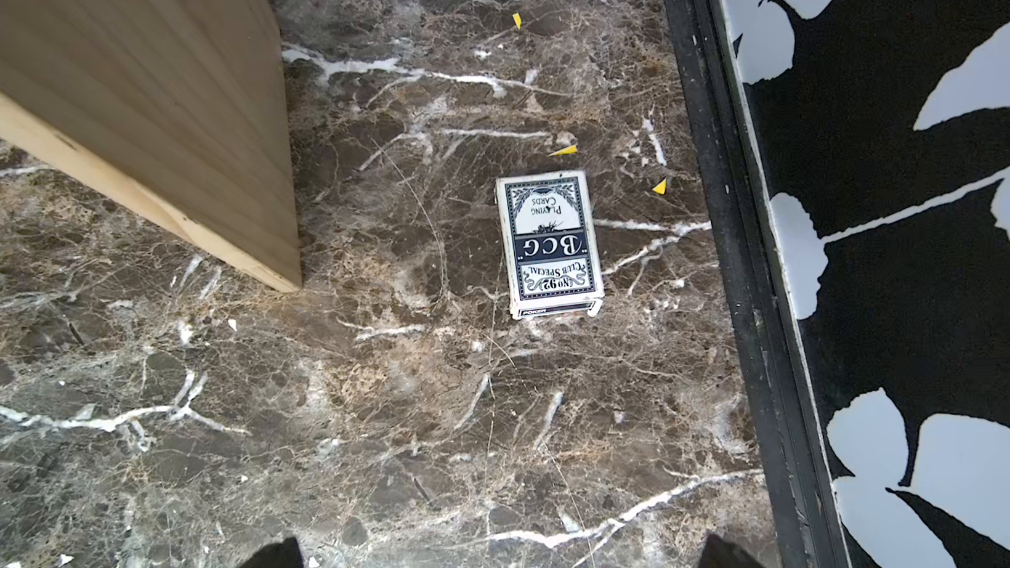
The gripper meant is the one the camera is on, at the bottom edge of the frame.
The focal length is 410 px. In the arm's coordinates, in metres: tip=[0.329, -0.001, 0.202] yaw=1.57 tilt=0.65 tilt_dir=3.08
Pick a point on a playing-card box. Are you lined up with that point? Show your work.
Playing-card box: at (548, 234)
Going straight down, the gripper lands at: (483, 459)
Error right in the image ≈ 0.043 m
Error up in the image ≈ 0.145 m
Image right, in the arm's axes = (cos(yaw), sin(yaw)) = (cos(1.57), sin(1.57)) = (0.001, 1.000)
Image up, in the arm's axes = (-sin(yaw), cos(yaw)) = (-1.000, 0.001)
Move = error right * image right + error up * image up = 0.043 * (0.001, 1.000) + 0.145 * (-1.000, 0.001) = (-0.145, 0.043) m
Target = tip + move = (0.329, -0.001) + (-0.145, 0.043) = (0.184, 0.042) m
Distance to move = sqrt((-0.145)^2 + 0.043^2) = 0.151 m
Lined up (within 0.02 m)? 0.151 >= 0.02, so no
